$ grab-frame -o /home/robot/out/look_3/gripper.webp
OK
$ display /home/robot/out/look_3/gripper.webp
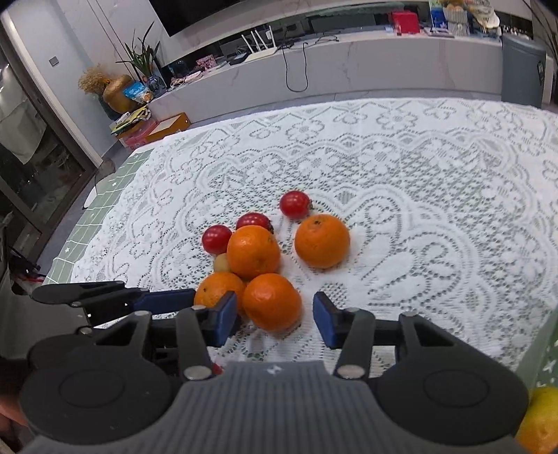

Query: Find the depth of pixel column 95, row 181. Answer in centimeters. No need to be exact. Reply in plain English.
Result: By my estimate, pixel column 95, row 181 is 110cm from the camera.
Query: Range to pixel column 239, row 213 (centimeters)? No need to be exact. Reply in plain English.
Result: Relative to the camera, pixel column 239, row 213 sits at a depth of 30cm.
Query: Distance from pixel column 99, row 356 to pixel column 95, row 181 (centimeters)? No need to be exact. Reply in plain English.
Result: Going straight from pixel column 95, row 181 to pixel column 99, row 356 covers 139cm.
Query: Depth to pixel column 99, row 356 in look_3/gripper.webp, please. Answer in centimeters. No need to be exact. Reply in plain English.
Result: The estimated depth of pixel column 99, row 356 in look_3/gripper.webp from the camera is 5cm.
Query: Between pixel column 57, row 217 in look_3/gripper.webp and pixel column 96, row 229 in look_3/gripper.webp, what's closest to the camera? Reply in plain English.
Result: The nearer to the camera, of pixel column 57, row 217 in look_3/gripper.webp and pixel column 96, row 229 in look_3/gripper.webp, is pixel column 96, row 229 in look_3/gripper.webp.
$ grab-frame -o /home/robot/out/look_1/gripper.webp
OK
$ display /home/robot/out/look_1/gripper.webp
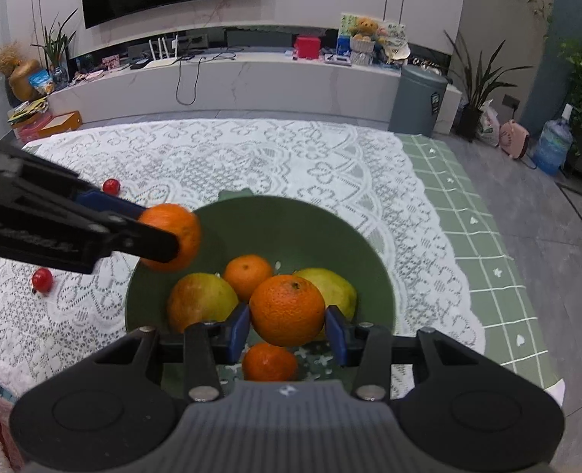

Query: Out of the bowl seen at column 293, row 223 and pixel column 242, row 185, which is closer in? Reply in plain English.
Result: Looking at the bowl seen at column 293, row 223 and pixel column 242, row 185, the camera sits closer to the bowl seen at column 293, row 223.
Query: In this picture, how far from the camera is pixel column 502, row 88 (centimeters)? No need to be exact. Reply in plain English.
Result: Seen from the camera, pixel column 502, row 88 lies at a depth of 143cm.
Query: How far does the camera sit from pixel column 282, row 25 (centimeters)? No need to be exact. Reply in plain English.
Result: Along the camera's viewing axis, pixel column 282, row 25 is 138cm out.
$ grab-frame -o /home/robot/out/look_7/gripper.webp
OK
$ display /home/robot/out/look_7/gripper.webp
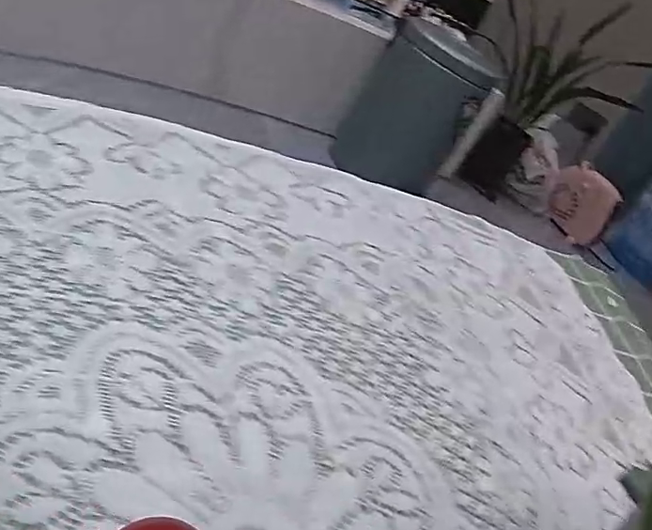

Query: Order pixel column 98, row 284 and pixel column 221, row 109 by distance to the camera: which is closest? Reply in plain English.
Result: The nearer to the camera, of pixel column 98, row 284 and pixel column 221, row 109, is pixel column 98, row 284.
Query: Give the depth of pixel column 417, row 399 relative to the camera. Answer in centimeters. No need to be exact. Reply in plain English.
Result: Pixel column 417, row 399 lies at roughly 40cm from the camera.
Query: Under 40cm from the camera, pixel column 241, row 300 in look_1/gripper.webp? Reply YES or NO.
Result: YES
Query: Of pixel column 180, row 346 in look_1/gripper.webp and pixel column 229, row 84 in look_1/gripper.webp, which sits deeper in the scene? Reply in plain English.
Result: In terms of distance to the camera, between pixel column 180, row 346 in look_1/gripper.webp and pixel column 229, row 84 in look_1/gripper.webp the larger belongs to pixel column 229, row 84 in look_1/gripper.webp.
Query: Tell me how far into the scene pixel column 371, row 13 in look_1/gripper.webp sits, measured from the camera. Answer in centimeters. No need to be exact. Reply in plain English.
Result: From where the picture was taken, pixel column 371, row 13 in look_1/gripper.webp is about 125cm away.
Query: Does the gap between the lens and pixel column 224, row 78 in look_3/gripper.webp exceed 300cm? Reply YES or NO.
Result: NO
